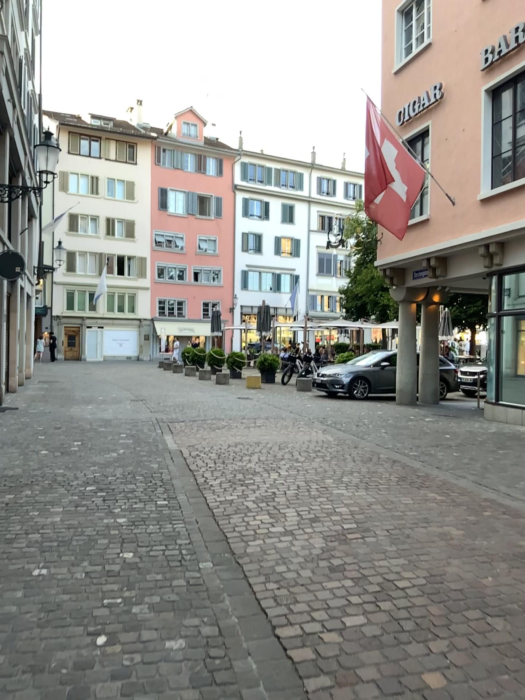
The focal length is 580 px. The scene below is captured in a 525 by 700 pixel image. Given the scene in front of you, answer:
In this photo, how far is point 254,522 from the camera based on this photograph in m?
4.57

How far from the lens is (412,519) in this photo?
4.62 metres

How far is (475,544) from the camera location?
4.08m

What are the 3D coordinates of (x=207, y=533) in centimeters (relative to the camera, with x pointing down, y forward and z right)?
(142, 435, -40)

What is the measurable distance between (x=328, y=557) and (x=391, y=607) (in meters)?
0.78

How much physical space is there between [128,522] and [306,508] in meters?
1.45

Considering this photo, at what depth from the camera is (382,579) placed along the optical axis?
346 centimetres

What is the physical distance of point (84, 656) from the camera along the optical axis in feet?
8.52

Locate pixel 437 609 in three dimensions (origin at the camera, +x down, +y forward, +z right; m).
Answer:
(1.40, 3.06, 0.92)

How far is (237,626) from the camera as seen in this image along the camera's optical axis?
2.92 meters

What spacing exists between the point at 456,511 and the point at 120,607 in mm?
2928

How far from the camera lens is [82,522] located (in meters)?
4.42

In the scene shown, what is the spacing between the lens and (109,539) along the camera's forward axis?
13.7ft

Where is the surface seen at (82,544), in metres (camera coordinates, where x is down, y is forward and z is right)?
(1.39, 4.02, -1.23)

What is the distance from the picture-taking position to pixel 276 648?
2703mm
